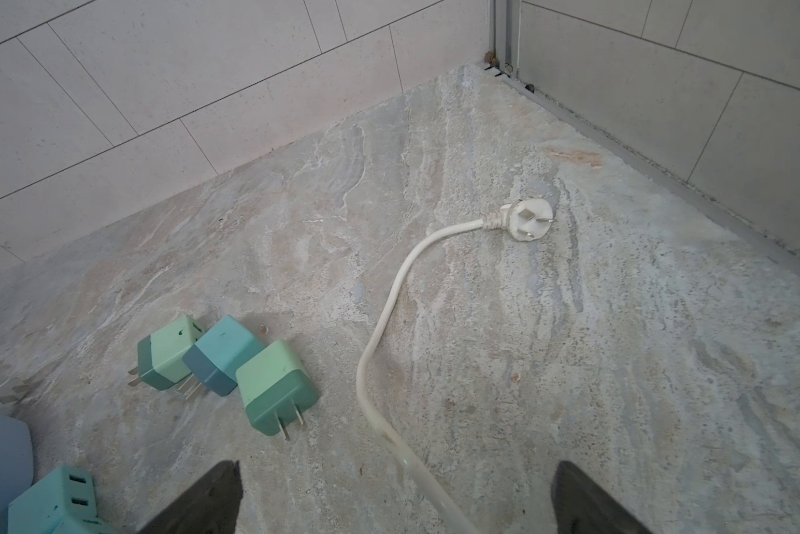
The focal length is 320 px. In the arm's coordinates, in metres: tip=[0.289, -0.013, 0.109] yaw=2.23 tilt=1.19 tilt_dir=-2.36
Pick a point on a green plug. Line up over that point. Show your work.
Green plug: at (280, 394)
Going straight down, the gripper lands at: (438, 529)
Error right in the picture ≈ -0.091 m
Error up in the picture ≈ 0.068 m
Picture right, in the arm's axes = (cos(yaw), sin(yaw)) = (cos(2.23), sin(2.23)) = (-0.612, 0.790)
Picture up, in the arm's axes = (-sin(yaw), cos(yaw)) = (-0.790, -0.612)
Move = error right * picture right + error up * picture up = -0.091 * (-0.612, 0.790) + 0.068 * (-0.790, -0.612) = (0.002, -0.114) m
New position = tip + move = (0.289, -0.013) + (0.002, -0.114) = (0.291, -0.127) m
Distance to move = sqrt(0.002^2 + (-0.114)^2) = 0.114 m
Lined up to begin with (within 0.02 m)? 0.114 >= 0.02, so no
